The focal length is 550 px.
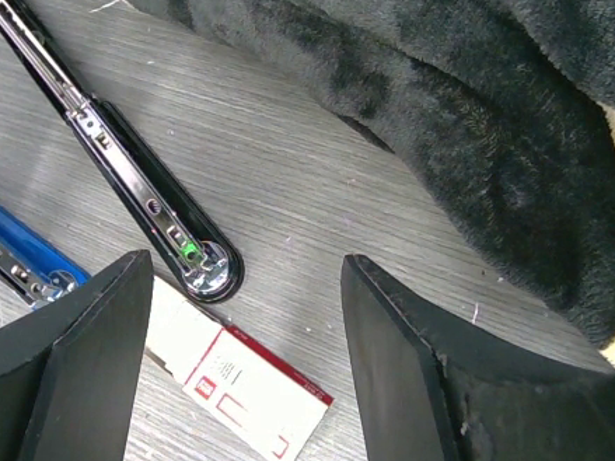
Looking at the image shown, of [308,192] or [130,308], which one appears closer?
[130,308]

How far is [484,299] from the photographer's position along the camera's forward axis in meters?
0.294

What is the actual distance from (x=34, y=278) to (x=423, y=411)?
0.288 metres

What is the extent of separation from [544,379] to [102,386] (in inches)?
2.98

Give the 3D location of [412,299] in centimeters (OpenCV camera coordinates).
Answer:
(2.0, 1.3, 11.1)

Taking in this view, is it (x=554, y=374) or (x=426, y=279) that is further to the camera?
(x=426, y=279)

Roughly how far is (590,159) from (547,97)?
22 millimetres

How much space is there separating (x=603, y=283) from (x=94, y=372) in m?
0.156

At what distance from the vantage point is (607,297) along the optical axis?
0.183 m

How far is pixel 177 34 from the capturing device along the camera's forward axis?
353mm

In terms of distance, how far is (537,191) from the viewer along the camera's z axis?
7.01 inches

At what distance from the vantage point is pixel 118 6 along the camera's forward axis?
365 mm

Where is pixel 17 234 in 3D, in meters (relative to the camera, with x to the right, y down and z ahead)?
(-0.184, 0.003, 0.333)

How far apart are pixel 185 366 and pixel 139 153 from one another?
0.127 meters

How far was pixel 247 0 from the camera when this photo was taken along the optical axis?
0.217 meters

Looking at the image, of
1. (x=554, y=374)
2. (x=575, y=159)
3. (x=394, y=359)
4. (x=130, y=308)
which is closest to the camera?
(x=554, y=374)

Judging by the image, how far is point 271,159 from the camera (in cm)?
32.6

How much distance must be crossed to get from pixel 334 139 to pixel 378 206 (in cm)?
4.8

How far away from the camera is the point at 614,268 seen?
0.586 feet

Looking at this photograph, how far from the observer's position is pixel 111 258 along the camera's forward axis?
1.081 feet

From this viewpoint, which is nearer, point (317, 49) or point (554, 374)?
point (554, 374)

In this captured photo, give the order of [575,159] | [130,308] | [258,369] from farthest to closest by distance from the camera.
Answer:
[258,369] → [575,159] → [130,308]

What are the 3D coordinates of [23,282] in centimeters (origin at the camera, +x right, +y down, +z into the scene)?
(-16.6, 3.1, 30.8)
